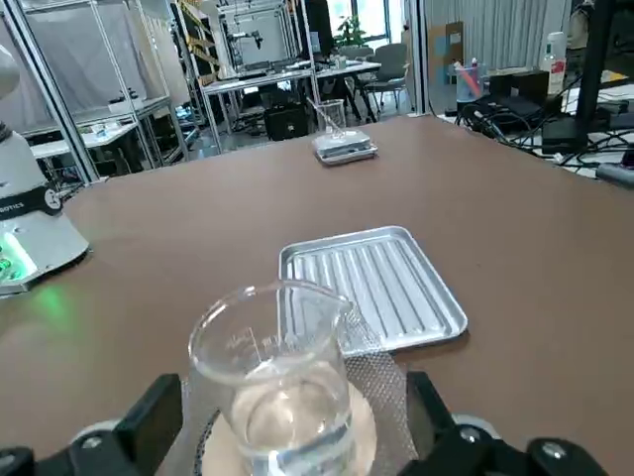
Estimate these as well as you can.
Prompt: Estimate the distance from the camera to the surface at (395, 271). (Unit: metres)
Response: Approx. 0.500 m

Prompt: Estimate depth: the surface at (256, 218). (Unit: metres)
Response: Approx. 0.762 m

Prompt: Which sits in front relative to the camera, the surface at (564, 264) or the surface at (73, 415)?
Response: The surface at (73, 415)

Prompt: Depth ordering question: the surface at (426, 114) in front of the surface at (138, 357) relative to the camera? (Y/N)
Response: N

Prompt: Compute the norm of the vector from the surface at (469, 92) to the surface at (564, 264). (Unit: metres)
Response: Approx. 0.925 m

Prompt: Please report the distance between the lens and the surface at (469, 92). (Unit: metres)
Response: Approx. 1.225 m

